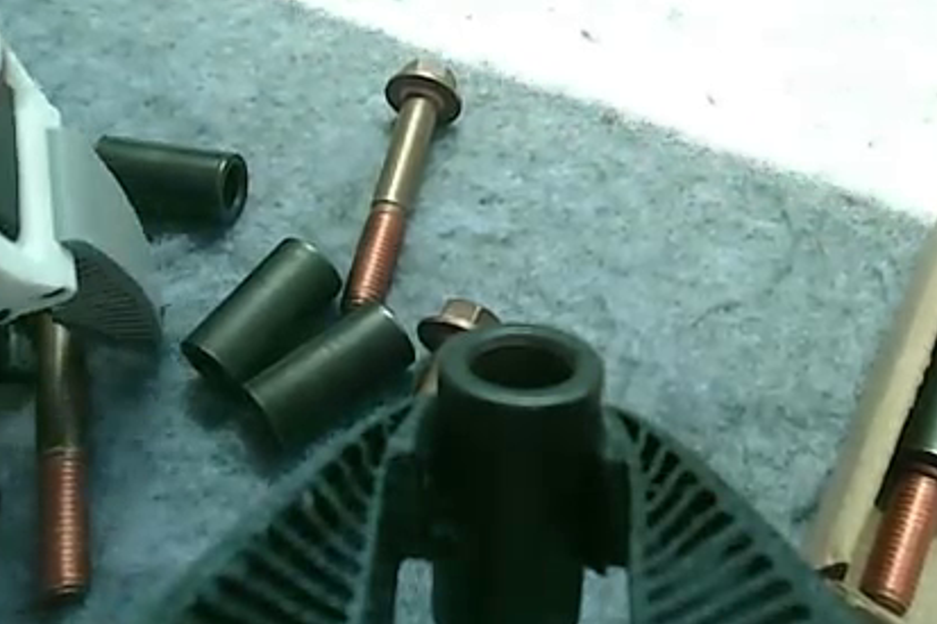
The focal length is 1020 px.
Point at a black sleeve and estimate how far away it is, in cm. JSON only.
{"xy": [516, 541], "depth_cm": 11.6}
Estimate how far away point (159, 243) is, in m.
0.252
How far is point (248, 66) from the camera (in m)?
0.291
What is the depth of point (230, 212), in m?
0.252
